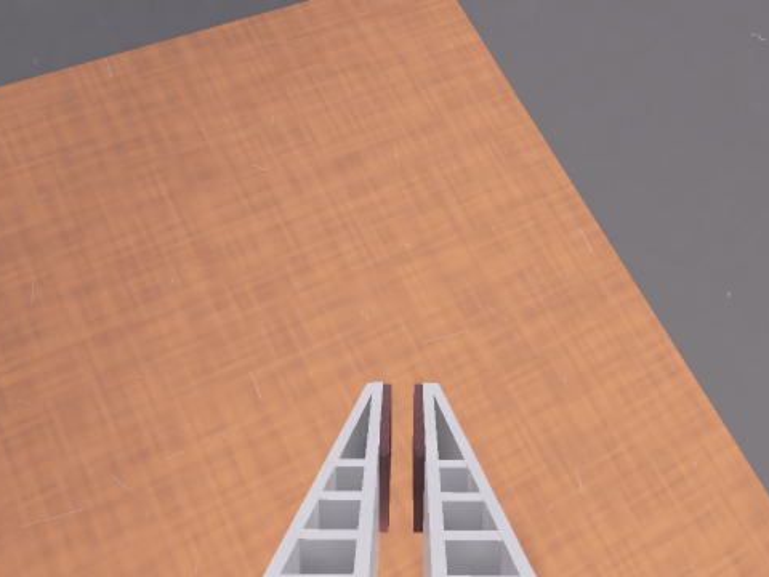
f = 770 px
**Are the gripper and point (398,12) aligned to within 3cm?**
No

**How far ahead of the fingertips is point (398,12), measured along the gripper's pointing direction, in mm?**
277mm or so.

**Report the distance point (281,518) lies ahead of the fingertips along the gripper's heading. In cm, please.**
About 11.1cm, forward only.

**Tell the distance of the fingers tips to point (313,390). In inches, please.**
About 6.6in.

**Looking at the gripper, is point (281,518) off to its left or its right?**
Pretty sure it's left.

